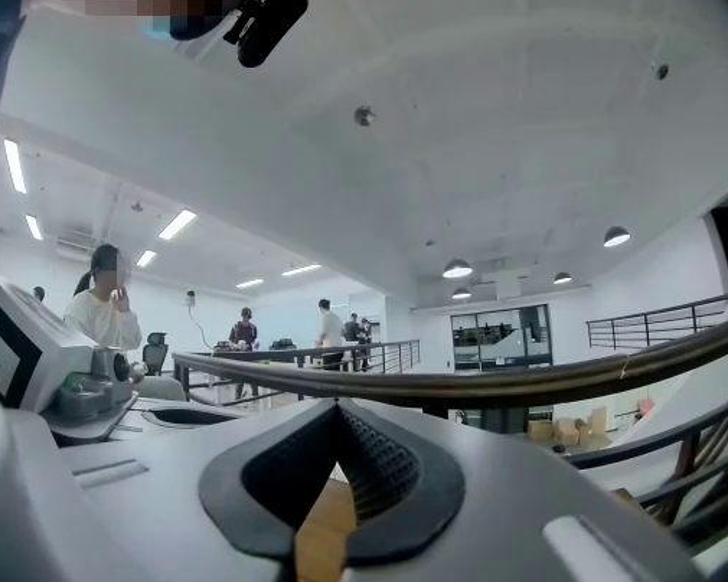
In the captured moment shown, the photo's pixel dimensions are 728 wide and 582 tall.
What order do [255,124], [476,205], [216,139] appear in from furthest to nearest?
[476,205] → [255,124] → [216,139]

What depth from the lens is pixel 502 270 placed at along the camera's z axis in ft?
19.400

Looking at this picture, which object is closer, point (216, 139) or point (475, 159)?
point (216, 139)

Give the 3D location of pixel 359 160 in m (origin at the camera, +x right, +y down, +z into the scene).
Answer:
(-0.032, -1.847, 2.826)

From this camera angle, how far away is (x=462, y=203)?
3706mm

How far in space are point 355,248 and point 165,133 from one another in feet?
9.175

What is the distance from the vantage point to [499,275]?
5.581 meters

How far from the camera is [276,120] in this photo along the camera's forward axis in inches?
79.41

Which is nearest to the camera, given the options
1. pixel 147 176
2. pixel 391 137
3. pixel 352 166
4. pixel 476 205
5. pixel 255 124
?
pixel 147 176

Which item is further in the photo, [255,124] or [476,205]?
[476,205]

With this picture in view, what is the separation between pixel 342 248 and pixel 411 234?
220.9cm

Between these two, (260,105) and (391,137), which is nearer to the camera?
(260,105)

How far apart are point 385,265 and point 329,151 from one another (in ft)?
8.194

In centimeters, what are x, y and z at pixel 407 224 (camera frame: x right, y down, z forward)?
(89.7, -136.4, 435.6)

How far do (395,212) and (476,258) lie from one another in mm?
3054

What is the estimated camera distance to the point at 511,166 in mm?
2810

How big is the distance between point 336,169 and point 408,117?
48.84 inches

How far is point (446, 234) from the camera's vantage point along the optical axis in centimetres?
461.4

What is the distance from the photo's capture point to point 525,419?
5.596 metres

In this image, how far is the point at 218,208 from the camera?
4.832 ft

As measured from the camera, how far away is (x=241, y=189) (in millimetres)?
1665

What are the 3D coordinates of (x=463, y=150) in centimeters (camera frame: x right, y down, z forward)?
(142.4, -194.2, 264.2)

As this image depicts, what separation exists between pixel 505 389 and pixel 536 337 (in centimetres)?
763.9
